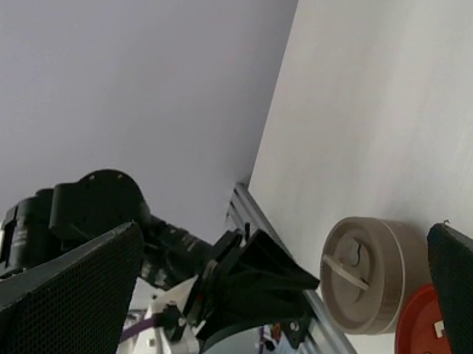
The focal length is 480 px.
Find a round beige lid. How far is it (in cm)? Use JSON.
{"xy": [375, 258], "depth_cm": 44.6}
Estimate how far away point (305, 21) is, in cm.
78.3
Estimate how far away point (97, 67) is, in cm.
80.4
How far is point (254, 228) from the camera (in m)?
0.858
